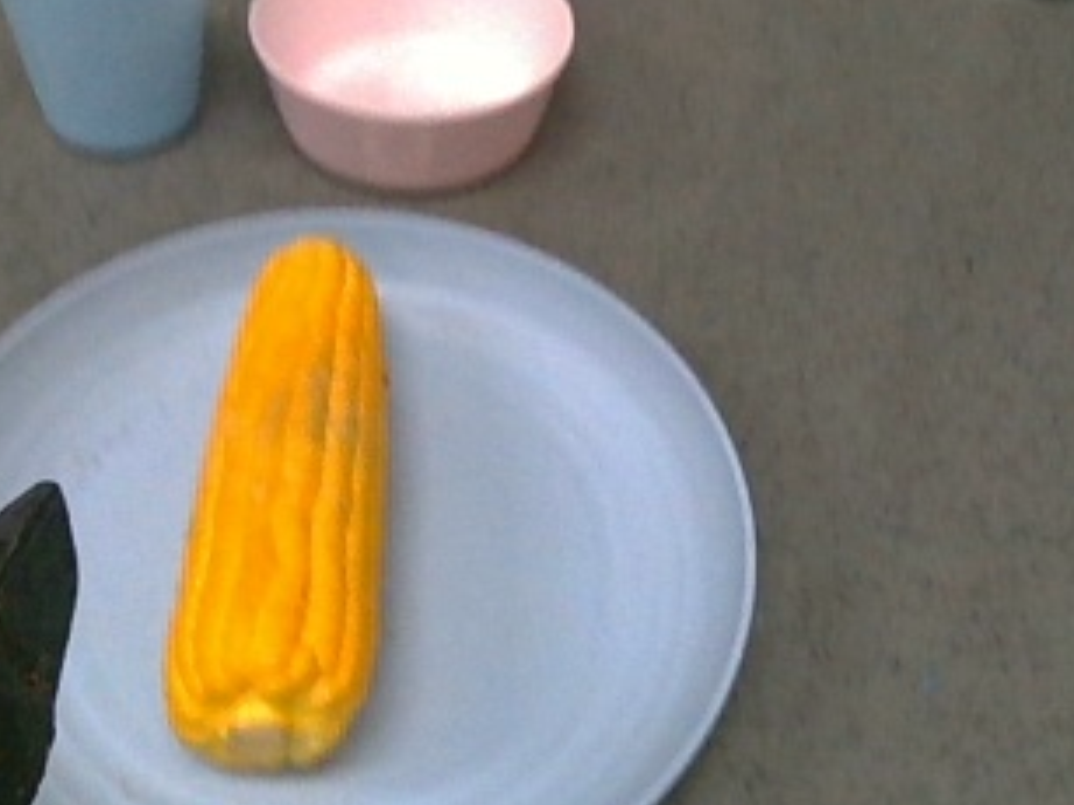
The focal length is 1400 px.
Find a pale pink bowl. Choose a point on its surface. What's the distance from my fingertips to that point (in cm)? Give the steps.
Where the fingertips would meet: pixel (615, 519), depth ≈ 10.0 cm
Pale pink bowl: pixel (414, 50), depth ≈ 56.2 cm
Forward = object depth - fingertip depth = 56.2 - 10.0 = 46.2 cm
Right of the fingertips ≈ -4.5 cm
Down from the fingertips ≈ -8.5 cm
Distance = sqrt(forward^2 + right^2 + down^2) = sqrt(46.2^2 + (-4.5)^2 + (-8.5)^2) = 47.2 cm
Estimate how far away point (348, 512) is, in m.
0.342
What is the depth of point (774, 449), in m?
0.428
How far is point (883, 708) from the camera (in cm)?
36.4
